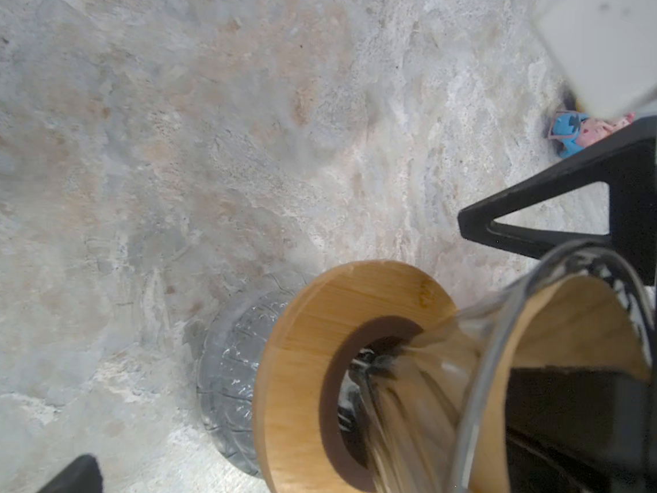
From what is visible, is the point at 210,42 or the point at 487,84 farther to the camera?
the point at 487,84

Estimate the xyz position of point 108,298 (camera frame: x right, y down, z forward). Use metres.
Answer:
(-0.115, 0.026, 0.191)

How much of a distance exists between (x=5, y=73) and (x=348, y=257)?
0.213 metres

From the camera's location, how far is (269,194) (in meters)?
0.243

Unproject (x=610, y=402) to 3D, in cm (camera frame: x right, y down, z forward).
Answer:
(6.1, 3.2, 9.1)

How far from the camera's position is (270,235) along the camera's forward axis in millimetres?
242

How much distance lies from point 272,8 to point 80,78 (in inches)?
4.96

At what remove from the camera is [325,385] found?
13.3 cm

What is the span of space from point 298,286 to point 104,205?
12.1 centimetres

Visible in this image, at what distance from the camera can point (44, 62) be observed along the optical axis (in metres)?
0.181

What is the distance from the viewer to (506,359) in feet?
0.257

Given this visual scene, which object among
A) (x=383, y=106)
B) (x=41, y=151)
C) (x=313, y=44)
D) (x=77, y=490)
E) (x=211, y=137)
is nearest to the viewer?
(x=77, y=490)

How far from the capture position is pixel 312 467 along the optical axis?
12.9cm

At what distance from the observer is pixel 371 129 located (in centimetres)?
28.9

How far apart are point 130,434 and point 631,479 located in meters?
0.205

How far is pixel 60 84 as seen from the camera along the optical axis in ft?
0.603

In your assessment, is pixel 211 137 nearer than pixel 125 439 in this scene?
No

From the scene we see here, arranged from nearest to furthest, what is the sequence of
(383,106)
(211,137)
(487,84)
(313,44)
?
(211,137)
(313,44)
(383,106)
(487,84)

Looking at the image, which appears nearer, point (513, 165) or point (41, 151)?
point (41, 151)

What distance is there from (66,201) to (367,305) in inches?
6.15

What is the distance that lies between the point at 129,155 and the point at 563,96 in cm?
42.4

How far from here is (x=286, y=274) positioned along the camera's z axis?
0.247 meters

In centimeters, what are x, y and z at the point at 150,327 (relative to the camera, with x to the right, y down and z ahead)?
(-9.8, 4.1, 20.1)
